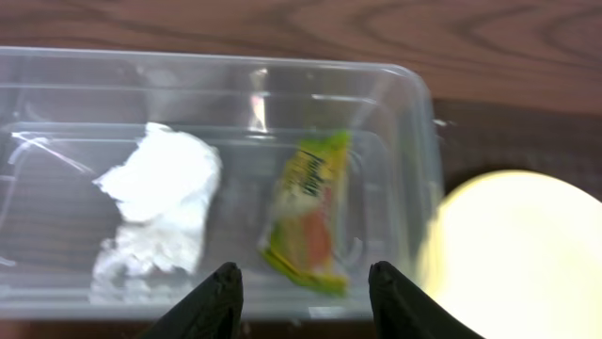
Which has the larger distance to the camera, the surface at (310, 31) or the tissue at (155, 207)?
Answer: The surface at (310, 31).
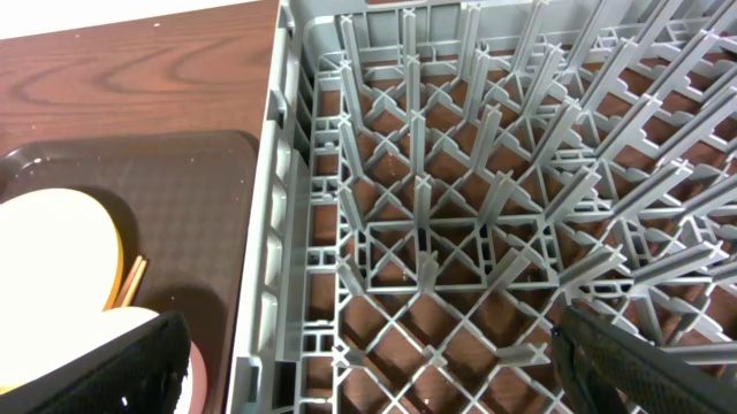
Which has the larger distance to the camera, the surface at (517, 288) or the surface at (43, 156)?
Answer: The surface at (43, 156).
